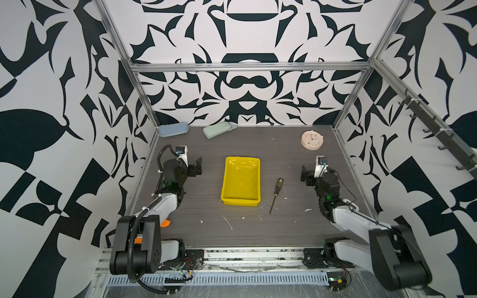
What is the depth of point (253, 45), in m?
0.89
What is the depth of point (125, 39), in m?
0.87
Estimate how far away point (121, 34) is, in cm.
84.8
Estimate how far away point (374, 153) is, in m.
0.93
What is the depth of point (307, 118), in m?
1.24
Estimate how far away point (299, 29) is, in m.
0.84
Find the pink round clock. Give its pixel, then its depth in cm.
(312, 140), 112.9 cm
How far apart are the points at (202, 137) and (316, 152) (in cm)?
69.4
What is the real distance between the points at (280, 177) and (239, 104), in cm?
49.9
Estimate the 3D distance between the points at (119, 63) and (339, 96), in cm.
119.0
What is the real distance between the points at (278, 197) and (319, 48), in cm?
74.7
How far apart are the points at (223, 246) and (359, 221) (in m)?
0.52
